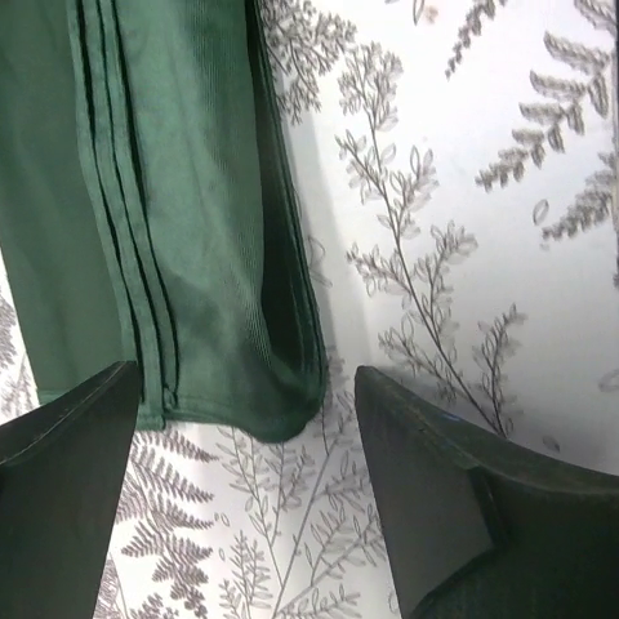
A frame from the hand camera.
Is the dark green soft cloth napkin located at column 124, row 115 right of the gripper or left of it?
Left
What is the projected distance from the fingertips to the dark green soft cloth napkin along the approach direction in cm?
8.3cm
